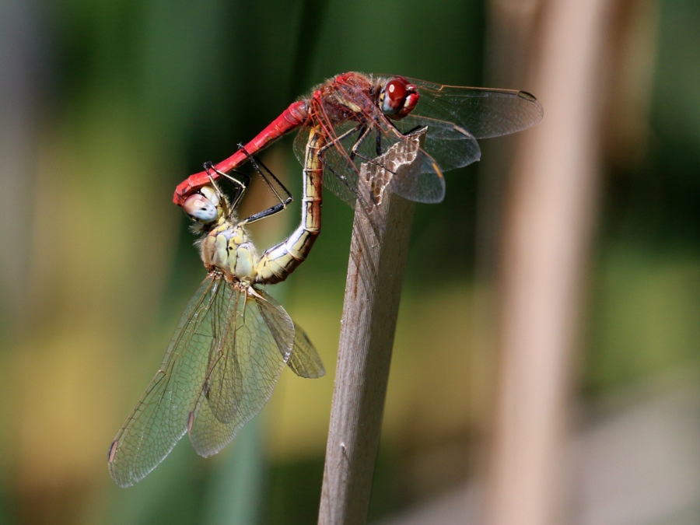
- closer one? pixel column 379, row 250 / the mating dragonfly pair near column 233, row 296
- Pixel column 379, row 250
- Camera distance of the red dragonfly near column 378, row 128?
- Approximately 7.5 cm
- Find out if pixel column 295, row 198 is farther than 10 cm from the camera
Return a boolean.
- False
- What is the depth value of pixel column 220, row 138?
- Approximately 9.0 cm
- Give me the range from the camera to pixel column 159, row 257.
- Approximately 9.3 cm
- Compute the norm of the vector from the red dragonfly near column 378, row 128 to the mating dragonfly pair near column 233, row 296.
- Approximately 2.7 cm
- Please determine how far apart pixel column 159, row 257 and pixel column 220, row 138 are.
- Approximately 1.8 cm
